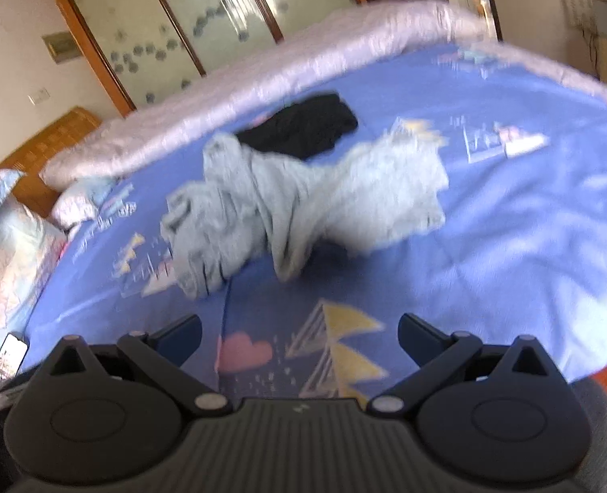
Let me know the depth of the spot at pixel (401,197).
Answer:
~28.3 cm
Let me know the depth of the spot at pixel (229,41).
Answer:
~179.4 cm
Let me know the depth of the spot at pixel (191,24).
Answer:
~163.6 cm
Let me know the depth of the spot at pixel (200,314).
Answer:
~34.6 cm
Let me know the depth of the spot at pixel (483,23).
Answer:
~67.9 cm
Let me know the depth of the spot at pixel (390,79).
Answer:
~65.7 cm
